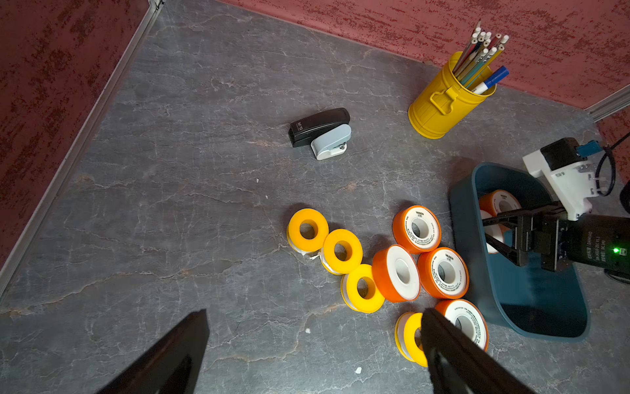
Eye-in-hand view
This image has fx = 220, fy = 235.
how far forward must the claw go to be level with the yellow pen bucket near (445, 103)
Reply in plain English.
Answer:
Projected onto the approach axis, the distance from the fingertips to the yellow pen bucket near (445, 103) comes to 13.7 in.
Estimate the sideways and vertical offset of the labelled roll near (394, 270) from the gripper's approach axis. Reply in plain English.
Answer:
To line the gripper up with the labelled roll near (394, 270) in its own frame, it should move 4.4 in to the right and 5.2 in down.
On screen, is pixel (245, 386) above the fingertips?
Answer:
No.
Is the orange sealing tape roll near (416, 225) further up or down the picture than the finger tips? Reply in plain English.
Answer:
In the picture, the orange sealing tape roll near (416, 225) appears further up.
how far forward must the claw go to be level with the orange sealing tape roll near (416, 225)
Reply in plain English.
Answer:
Projected onto the approach axis, the distance from the fingertips to the orange sealing tape roll near (416, 225) comes to 9.9 in.
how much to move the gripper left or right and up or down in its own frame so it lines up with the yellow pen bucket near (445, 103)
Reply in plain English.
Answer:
To center the yellow pen bucket near (445, 103) on the tool axis, the gripper moves 9.1 in to the right and 1.9 in up.
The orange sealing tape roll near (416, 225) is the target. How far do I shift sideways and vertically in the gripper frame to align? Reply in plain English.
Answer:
To center the orange sealing tape roll near (416, 225) on the tool axis, the gripper moves 7.0 in to the right and 4.9 in down.
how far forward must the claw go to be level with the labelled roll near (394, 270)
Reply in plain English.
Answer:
Projected onto the approach axis, the distance from the fingertips to the labelled roll near (394, 270) comes to 6.4 in.
